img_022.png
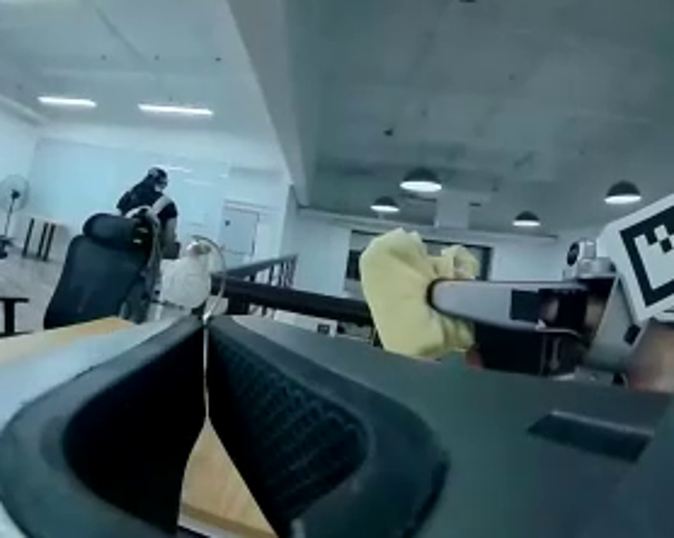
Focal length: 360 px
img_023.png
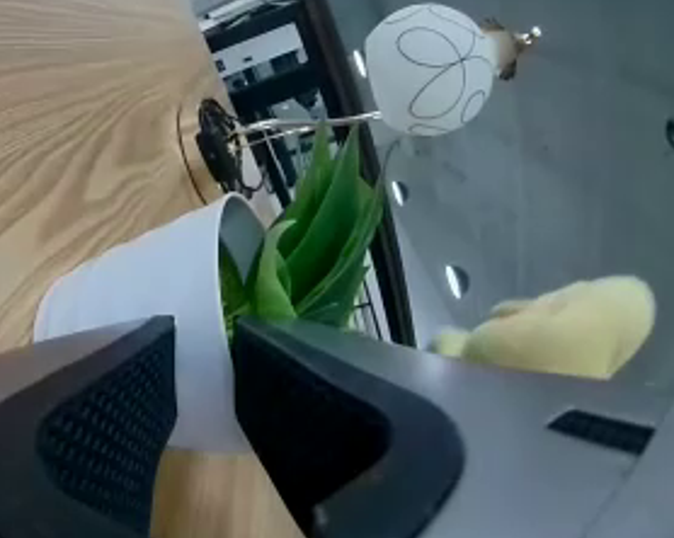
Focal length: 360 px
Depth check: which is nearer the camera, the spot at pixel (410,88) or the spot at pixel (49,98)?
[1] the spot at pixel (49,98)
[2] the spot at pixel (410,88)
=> 1
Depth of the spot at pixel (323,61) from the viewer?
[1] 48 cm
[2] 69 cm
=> 2
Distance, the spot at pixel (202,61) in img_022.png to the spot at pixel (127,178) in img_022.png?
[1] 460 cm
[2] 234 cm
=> 2
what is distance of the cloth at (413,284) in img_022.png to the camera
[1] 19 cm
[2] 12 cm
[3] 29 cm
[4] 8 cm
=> 3
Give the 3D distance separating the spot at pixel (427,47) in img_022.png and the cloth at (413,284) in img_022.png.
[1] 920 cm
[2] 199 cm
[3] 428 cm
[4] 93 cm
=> 3
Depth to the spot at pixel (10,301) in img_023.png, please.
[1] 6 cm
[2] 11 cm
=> 2
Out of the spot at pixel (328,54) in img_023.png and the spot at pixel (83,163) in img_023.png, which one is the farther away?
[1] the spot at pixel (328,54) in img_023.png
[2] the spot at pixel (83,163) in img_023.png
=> 1
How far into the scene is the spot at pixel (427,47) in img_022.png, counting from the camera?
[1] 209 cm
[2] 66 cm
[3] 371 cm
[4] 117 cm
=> 3
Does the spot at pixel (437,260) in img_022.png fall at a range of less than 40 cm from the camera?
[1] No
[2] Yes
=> 2
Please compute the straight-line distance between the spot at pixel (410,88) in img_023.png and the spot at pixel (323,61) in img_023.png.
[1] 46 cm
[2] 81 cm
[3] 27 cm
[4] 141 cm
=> 1
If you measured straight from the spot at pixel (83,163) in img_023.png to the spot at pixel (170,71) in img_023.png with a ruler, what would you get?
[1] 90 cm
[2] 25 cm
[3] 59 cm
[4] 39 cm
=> 2
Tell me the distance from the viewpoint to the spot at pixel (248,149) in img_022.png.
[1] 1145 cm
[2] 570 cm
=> 2
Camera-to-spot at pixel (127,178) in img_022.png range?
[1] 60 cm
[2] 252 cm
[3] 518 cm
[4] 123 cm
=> 3
